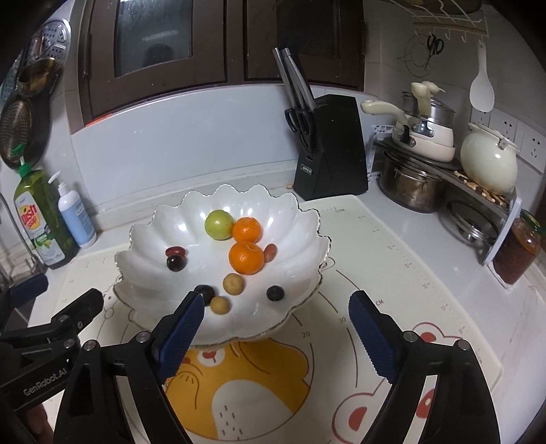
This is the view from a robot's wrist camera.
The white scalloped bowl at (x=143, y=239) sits 28.2 cm from the camera.
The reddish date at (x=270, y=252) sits 30.1 cm from the camera.
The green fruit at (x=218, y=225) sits 32.1 cm from the camera.
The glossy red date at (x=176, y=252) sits 29.6 cm from the camera.
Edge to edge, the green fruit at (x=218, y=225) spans 4.7 cm.
